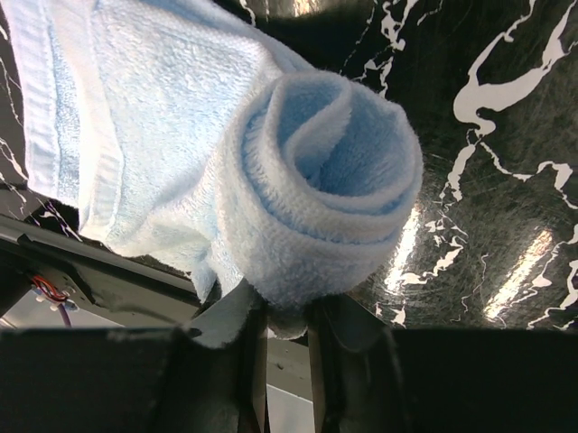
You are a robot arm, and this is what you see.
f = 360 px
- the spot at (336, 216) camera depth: 9 centimeters
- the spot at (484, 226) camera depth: 15 centimeters
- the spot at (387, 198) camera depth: 9 centimeters
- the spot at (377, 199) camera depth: 9 centimeters
